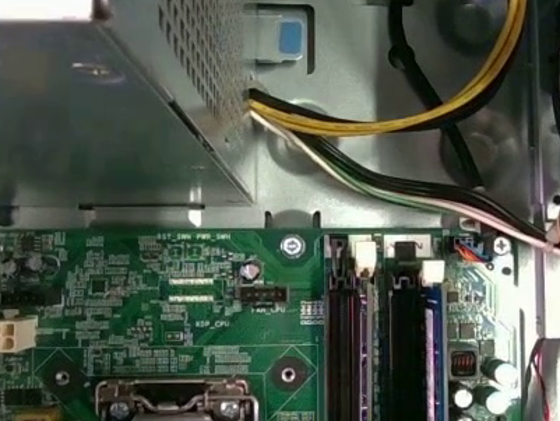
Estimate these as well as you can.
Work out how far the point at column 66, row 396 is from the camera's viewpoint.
Around 18.9 centimeters.

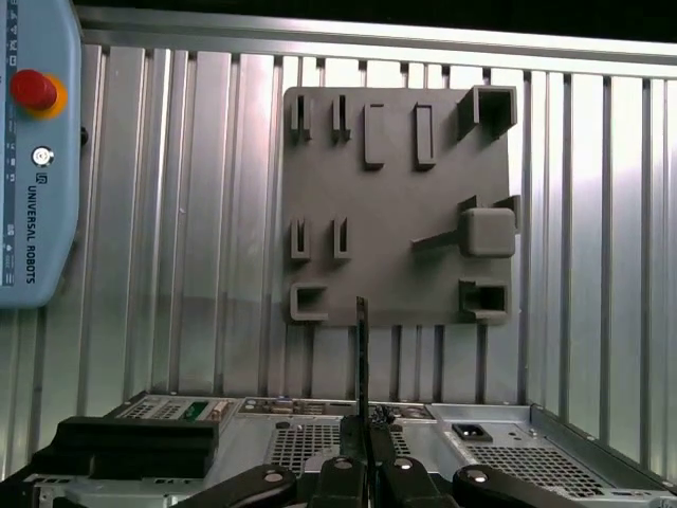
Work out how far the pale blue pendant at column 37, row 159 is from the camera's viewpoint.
Around 33.5 centimeters.

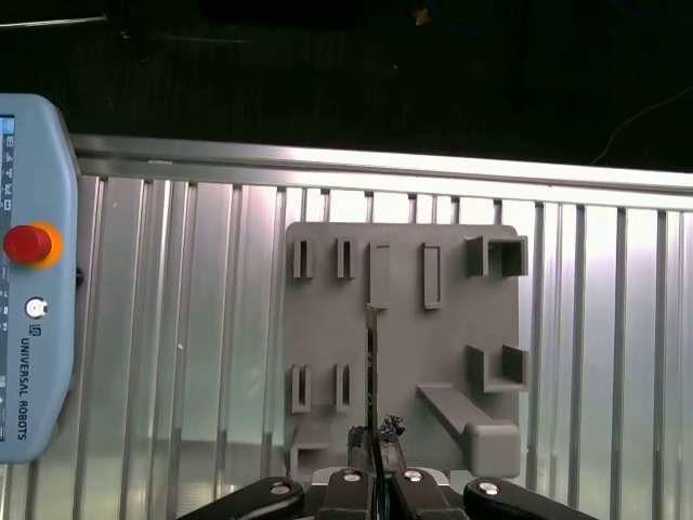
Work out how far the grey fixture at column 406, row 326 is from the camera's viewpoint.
Around 37.8 centimeters.

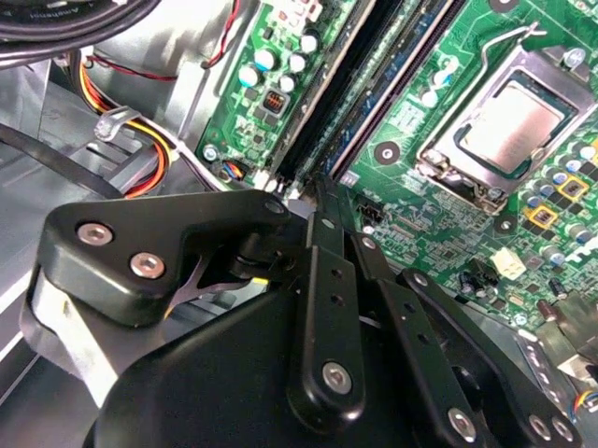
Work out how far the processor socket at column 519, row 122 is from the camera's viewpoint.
Around 15.8 centimeters.

